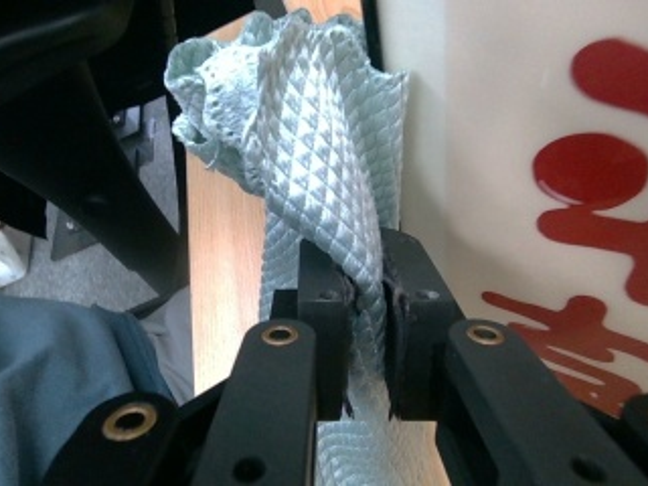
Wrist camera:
Depth estimate for pixel [620, 84], please. -> Roughly 7.0 centimeters.
Distance of pixel [241, 160] from camera < 20 centimeters? Yes or no? -> Yes.
Tell me the distance from the viewpoint to pixel [563, 160]. -> Roughly 8.2 centimeters.
Tell me the distance from the viewpoint to pixel [555, 156]. -> Roughly 8.2 centimeters.
Which is at a greater distance from the camera, pixel [211, 414] or pixel [215, 73]? -> Pixel [215, 73].
